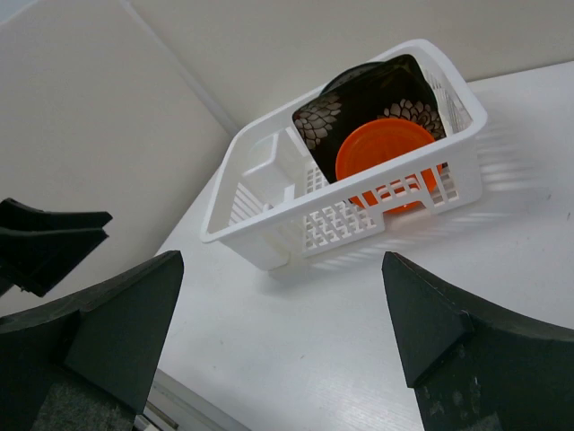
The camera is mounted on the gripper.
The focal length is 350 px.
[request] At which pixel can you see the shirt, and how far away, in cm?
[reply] I can't see the shirt here.
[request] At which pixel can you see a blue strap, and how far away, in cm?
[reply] This image doesn't seem to have a blue strap in it.
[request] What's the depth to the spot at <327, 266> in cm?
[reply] about 56.6 centimetres
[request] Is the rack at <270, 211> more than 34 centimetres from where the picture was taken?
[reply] yes
